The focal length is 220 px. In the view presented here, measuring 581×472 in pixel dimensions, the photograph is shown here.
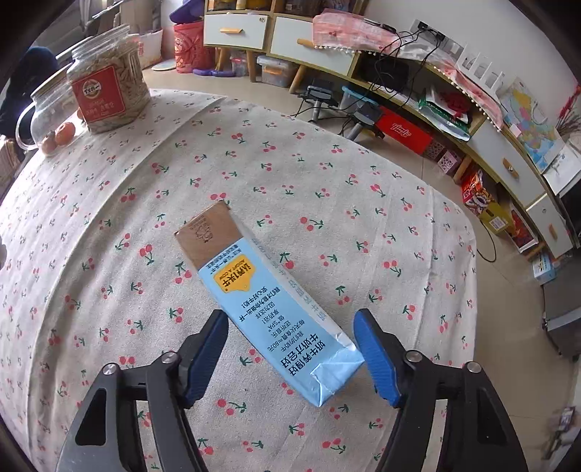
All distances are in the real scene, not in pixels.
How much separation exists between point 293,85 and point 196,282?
3.399 feet

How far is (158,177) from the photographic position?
0.576ft

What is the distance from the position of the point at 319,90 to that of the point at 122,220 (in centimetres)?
87.4

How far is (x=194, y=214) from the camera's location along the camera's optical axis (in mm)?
167

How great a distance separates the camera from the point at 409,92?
2.098ft

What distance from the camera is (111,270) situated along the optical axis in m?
0.135

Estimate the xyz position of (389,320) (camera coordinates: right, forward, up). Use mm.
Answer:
(76, 159, -51)

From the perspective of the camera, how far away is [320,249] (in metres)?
0.173

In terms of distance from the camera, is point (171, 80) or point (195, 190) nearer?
point (195, 190)

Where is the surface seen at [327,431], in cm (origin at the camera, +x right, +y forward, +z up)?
(2.4, 11.8, -12.2)

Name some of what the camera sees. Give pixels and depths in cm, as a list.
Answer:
- milk carton (269, 301): 10.2 cm

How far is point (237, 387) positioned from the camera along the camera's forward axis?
12.4 centimetres

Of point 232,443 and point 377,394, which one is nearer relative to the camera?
point 232,443

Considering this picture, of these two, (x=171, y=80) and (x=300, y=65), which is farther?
(x=171, y=80)

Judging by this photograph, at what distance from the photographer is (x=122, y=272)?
5.40 inches

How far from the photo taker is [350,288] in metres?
0.164

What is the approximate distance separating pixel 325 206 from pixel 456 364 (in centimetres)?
20.3

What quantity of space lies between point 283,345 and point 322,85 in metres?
0.970
